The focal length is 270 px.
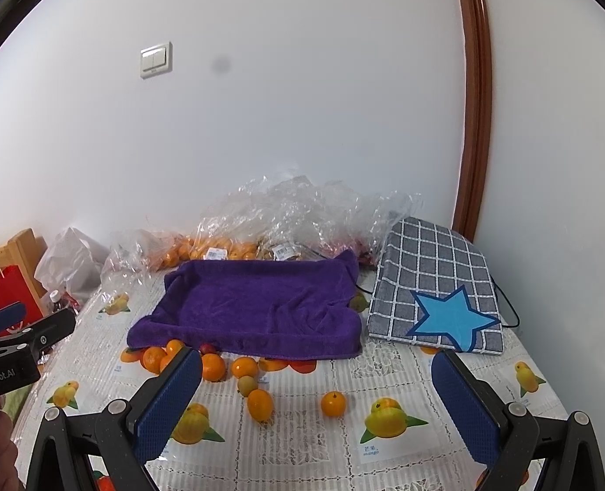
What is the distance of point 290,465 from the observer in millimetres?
220

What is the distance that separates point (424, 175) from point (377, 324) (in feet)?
1.502

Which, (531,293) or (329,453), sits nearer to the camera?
(329,453)

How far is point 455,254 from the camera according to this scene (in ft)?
1.665

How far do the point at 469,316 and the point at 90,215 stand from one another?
3.337 ft

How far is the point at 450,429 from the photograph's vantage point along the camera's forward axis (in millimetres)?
234

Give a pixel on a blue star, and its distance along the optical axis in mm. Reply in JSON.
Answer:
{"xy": [433, 302], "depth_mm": 430}

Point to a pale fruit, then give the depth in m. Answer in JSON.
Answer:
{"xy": [247, 386], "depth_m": 0.302}

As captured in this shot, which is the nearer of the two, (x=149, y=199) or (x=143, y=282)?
(x=143, y=282)

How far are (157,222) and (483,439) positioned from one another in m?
0.794

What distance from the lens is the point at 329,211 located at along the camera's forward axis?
22.51 inches

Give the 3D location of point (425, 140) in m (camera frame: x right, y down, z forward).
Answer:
(0.311, -0.279, 0.611)

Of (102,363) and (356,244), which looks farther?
(356,244)

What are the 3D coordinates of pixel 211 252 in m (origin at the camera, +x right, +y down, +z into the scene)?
(-0.212, 0.014, 0.603)

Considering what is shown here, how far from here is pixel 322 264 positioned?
1.761 ft

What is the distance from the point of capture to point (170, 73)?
51.2 cm

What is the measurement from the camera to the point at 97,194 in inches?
24.87

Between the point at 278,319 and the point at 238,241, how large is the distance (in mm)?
255

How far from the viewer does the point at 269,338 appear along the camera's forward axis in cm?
36.1
